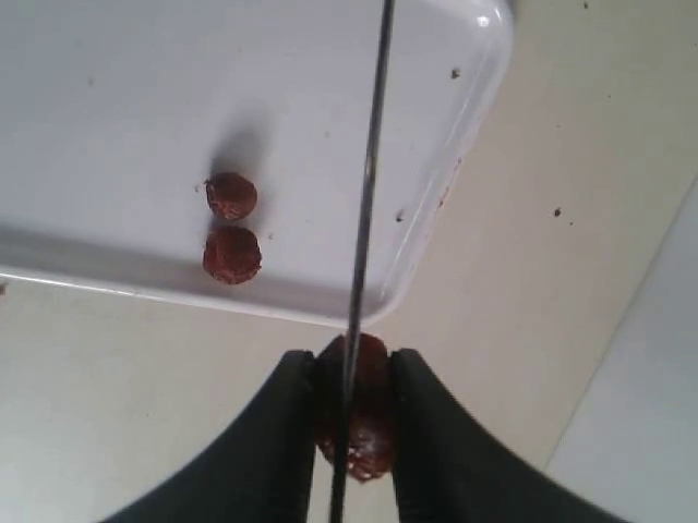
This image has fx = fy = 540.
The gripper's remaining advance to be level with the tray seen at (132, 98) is 13.5 centimeters.
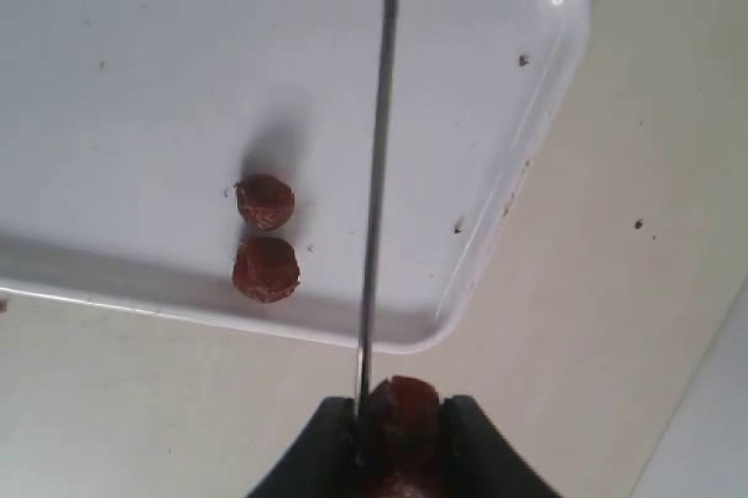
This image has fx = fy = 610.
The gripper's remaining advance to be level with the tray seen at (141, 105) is 13.4 centimeters.
